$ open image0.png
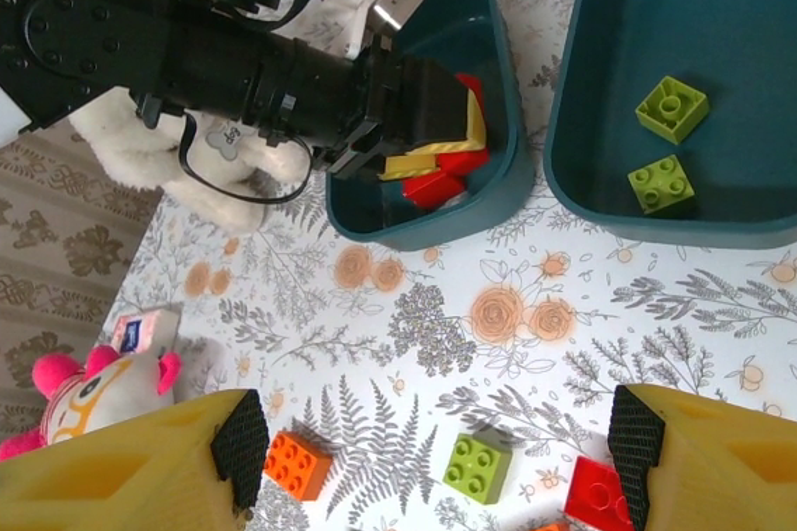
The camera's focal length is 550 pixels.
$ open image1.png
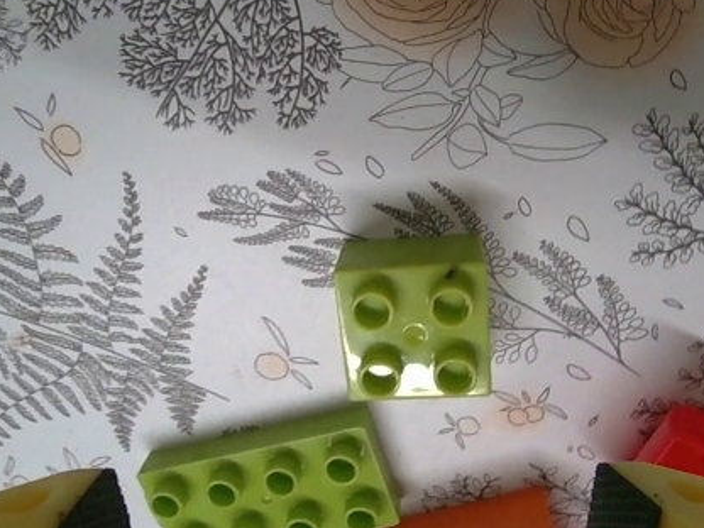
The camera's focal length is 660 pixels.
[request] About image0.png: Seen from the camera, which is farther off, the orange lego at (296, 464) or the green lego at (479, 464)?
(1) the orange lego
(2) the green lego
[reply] (1) the orange lego
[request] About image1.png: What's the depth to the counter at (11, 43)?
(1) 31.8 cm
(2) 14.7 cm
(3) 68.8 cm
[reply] (2) 14.7 cm
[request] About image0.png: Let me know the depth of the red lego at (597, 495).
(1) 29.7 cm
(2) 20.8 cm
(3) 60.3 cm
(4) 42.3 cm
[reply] (1) 29.7 cm
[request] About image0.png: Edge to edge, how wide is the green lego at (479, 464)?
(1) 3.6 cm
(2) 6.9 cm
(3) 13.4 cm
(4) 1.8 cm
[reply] (1) 3.6 cm
